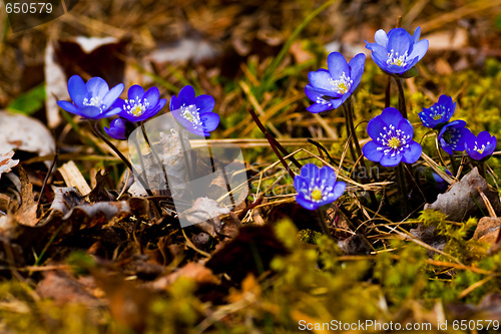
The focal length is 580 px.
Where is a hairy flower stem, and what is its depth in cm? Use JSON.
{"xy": [405, 116], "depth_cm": 26.1}
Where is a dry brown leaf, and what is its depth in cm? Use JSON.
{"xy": [187, 273], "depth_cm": 22.0}
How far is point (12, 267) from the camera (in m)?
0.229
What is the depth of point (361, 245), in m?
0.242
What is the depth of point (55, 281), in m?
0.221
